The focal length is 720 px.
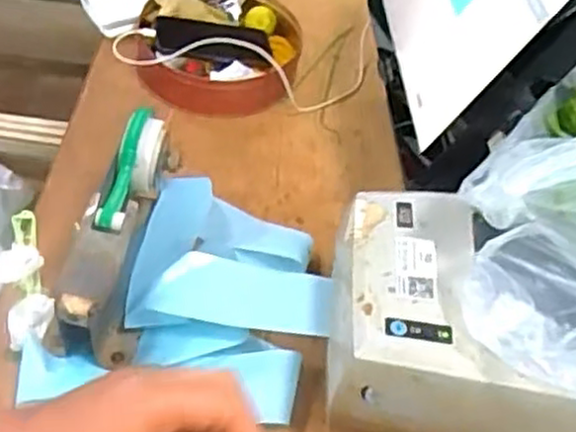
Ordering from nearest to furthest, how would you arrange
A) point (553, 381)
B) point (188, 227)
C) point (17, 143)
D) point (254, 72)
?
point (553, 381)
point (188, 227)
point (254, 72)
point (17, 143)

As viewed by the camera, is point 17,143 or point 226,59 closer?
point 226,59

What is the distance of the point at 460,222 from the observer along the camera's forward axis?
0.617m

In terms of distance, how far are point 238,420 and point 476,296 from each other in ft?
0.827

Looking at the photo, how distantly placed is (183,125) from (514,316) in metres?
0.472

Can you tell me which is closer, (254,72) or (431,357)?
(431,357)

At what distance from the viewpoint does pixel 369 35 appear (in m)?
1.019

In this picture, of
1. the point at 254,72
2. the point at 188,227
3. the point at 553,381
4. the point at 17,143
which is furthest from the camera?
the point at 17,143

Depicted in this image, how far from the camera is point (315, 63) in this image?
1.007 m

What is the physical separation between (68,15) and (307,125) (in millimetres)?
1089

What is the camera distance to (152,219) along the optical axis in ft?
2.425

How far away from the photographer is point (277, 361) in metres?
0.666

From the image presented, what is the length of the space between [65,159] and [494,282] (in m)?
0.470

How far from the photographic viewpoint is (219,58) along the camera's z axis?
887 mm

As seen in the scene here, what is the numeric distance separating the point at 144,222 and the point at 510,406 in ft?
1.207

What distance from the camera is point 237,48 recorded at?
87.7 centimetres

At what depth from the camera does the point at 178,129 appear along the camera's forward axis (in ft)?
2.852

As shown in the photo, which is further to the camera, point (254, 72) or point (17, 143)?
point (17, 143)

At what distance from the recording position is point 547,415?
56.4 centimetres

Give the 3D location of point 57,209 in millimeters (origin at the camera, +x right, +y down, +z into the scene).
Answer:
(-253, -7, 771)

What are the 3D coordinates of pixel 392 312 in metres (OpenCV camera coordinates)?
(0.075, 0.069, 0.576)

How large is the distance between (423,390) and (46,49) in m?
1.527

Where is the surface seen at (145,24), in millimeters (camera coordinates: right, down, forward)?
(-186, -251, 908)
